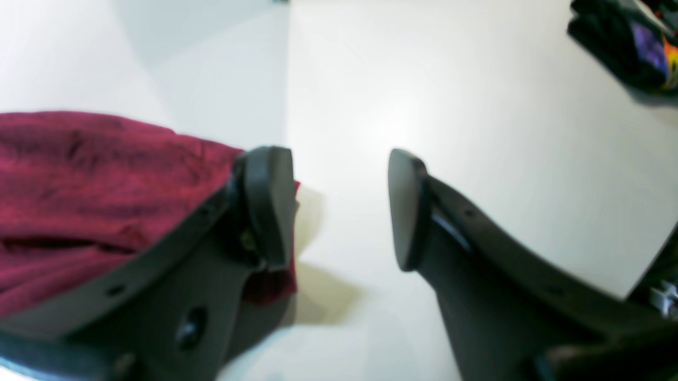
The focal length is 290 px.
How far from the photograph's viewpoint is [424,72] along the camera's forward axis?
1.130ft

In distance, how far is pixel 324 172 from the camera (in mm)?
242

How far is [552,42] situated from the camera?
0.462 meters

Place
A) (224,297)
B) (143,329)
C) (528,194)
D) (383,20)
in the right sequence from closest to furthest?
(143,329)
(224,297)
(528,194)
(383,20)

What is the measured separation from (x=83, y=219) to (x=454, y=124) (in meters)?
0.322

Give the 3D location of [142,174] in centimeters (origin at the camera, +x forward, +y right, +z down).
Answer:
(20.1, -13.7, -1.1)

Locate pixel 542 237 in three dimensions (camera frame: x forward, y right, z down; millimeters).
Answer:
(254, 177, 41)

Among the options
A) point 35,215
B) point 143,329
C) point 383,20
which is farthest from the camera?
point 383,20

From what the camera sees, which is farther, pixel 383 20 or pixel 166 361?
pixel 383 20

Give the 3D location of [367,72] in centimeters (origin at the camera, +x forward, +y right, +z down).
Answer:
(32.3, 3.0, -13.1)

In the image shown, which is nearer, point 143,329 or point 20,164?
point 143,329

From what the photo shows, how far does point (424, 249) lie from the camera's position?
0.091 metres

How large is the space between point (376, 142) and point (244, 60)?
15.9 centimetres

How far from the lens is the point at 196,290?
0.070 meters

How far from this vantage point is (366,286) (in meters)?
0.202

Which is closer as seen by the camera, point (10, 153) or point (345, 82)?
point (10, 153)

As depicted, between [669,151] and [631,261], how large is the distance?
0.229m

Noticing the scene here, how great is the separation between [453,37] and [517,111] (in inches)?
5.67

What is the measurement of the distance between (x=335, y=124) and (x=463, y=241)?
0.217 m

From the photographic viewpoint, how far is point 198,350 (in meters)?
0.071

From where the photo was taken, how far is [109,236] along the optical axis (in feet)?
0.579

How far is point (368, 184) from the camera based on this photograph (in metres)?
0.245

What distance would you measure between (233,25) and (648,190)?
0.494m
